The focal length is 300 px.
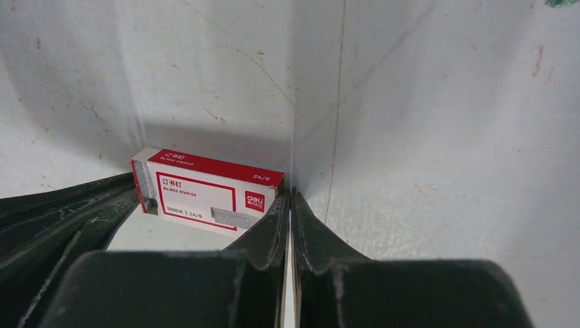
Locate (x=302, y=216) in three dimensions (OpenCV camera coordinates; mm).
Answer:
(4, 19, 106)

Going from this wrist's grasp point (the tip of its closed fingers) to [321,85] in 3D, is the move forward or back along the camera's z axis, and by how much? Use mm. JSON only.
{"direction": "back", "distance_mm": 28}

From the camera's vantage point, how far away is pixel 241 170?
14.5 centimetres

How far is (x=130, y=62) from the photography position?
138 millimetres

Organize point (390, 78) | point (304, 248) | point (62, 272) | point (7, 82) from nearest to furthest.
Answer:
point (304, 248) → point (390, 78) → point (62, 272) → point (7, 82)

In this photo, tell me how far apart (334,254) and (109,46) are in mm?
140

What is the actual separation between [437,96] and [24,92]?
21.2cm

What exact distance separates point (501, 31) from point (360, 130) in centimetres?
5.9

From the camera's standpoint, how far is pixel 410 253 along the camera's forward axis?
150 mm

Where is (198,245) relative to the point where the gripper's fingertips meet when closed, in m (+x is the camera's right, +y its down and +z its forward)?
(-0.059, 0.035, 0.039)

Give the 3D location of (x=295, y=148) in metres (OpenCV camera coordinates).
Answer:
(0.001, -0.007, 0.138)

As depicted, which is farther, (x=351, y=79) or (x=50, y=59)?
(x=50, y=59)

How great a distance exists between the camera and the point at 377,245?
0.15 meters

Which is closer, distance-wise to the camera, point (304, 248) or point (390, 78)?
point (304, 248)

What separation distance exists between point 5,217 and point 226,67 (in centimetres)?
10.9

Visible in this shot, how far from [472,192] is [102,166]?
199 mm

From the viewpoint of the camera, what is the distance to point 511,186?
122 millimetres

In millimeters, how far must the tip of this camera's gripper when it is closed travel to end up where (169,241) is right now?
97

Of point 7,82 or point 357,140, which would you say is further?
point 7,82

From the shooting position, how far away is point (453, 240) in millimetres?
140

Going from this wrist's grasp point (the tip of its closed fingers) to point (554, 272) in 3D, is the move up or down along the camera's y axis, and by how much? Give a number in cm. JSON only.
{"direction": "down", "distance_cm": 3.4}

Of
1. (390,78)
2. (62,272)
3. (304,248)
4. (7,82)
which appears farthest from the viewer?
(7,82)

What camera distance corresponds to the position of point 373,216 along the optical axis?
14.5 centimetres

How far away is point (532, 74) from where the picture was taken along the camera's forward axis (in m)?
0.10

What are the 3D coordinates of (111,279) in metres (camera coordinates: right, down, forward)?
(-0.020, 0.013, 0.032)

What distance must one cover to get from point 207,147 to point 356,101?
0.08 meters

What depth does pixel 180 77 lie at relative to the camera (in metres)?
0.14
